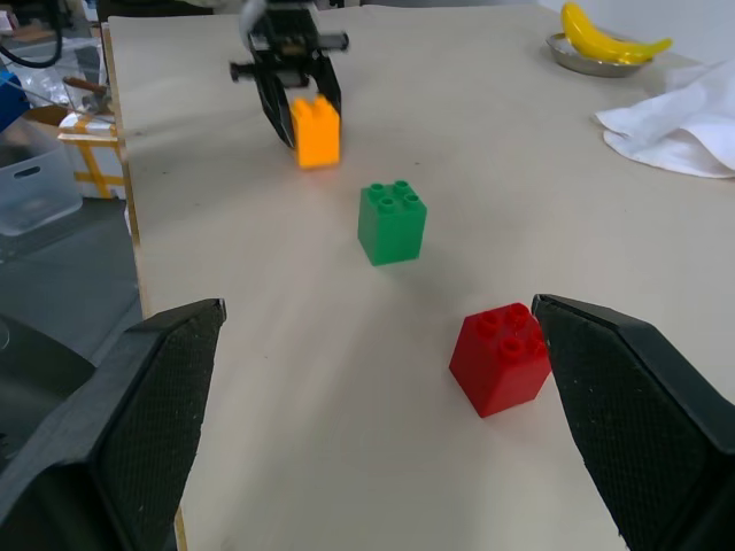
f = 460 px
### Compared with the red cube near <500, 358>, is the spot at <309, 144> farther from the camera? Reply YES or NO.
YES

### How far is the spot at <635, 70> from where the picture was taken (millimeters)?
approx. 588 mm

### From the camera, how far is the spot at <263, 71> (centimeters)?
approx. 35.1 cm

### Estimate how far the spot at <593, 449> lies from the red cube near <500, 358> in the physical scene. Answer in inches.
approx. 4.2 in

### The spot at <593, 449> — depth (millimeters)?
approx. 79 mm

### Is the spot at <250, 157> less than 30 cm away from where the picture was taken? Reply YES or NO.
NO

